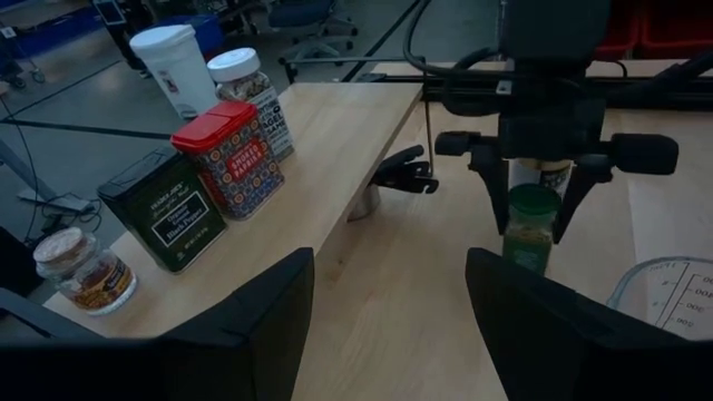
With respect to the green-lidded jar at (529, 226), is the dark green tin at (165, 209) on the right or the left as seen in the photo?
left
To reach the tiny brownish jar at (85, 271), which way would the green-lidded jar at (529, 226) need to slide across the image, right or left?
left
When the red tin at (227, 156) is moved to the green-lidded jar at (529, 226), does it go right or left in the photo?
right
